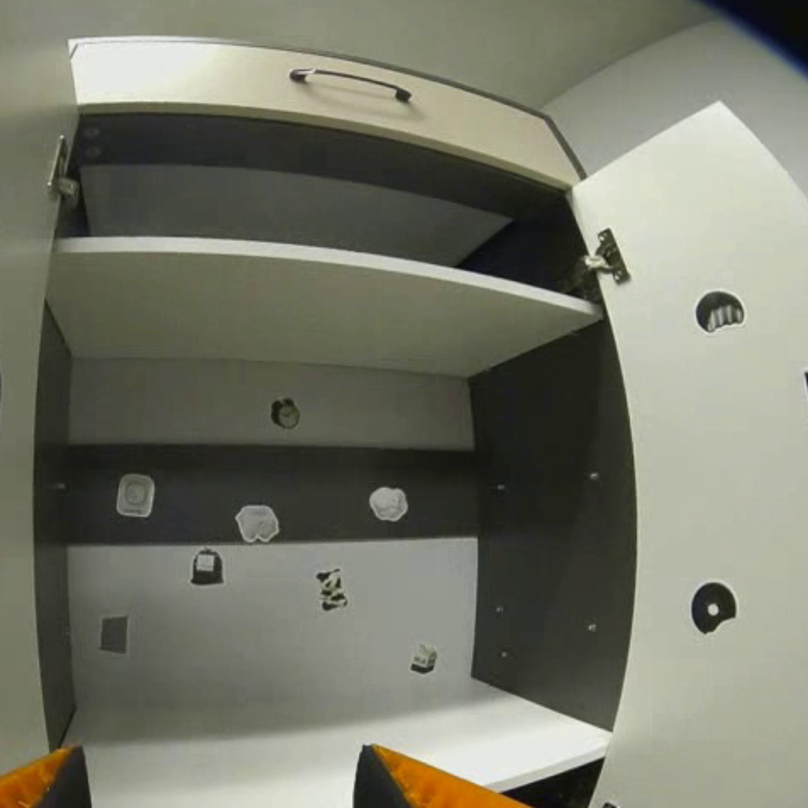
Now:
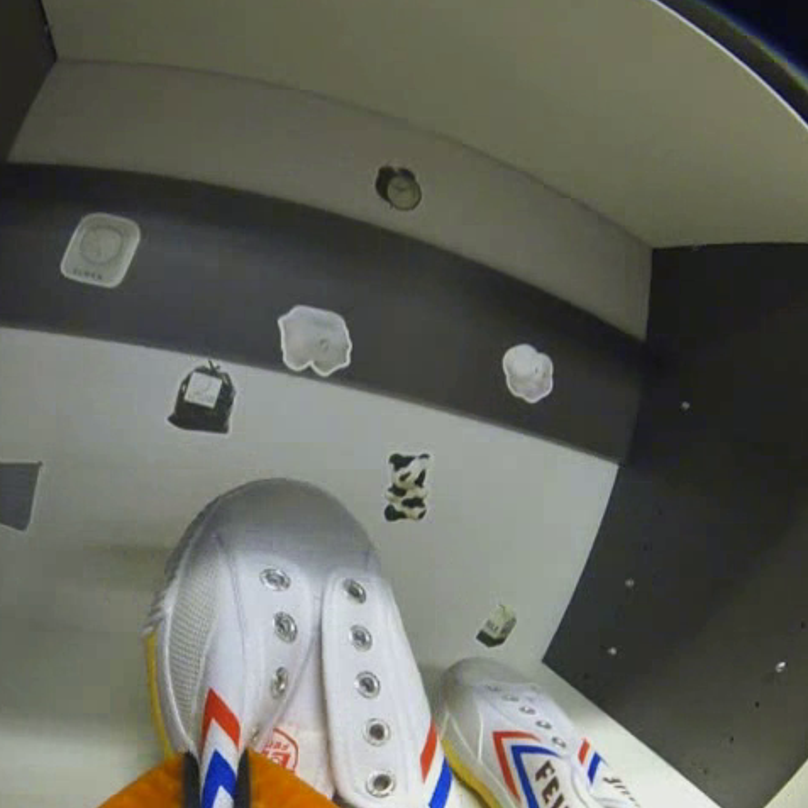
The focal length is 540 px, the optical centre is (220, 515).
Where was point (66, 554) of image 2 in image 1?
[151, 661]
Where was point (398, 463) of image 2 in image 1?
[322, 577]
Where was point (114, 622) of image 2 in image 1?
[188, 697]
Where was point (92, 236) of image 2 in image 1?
[129, 489]
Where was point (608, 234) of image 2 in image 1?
[432, 384]
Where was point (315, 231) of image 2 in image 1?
[242, 460]
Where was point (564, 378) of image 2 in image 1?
[417, 496]
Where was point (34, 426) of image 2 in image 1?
[119, 596]
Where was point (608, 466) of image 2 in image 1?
[470, 540]
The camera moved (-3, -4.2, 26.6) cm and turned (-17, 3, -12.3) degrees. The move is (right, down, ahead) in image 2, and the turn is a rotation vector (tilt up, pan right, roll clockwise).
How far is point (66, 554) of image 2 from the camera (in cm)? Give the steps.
Same point in image 1: (151, 661)
Lens distortion: too large to triangulate
Depth by eye: about 32.9 cm
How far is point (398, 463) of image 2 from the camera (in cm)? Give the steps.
Same point in image 1: (322, 577)
Lens distortion: too large to triangulate
Depth by eye: about 33.2 cm
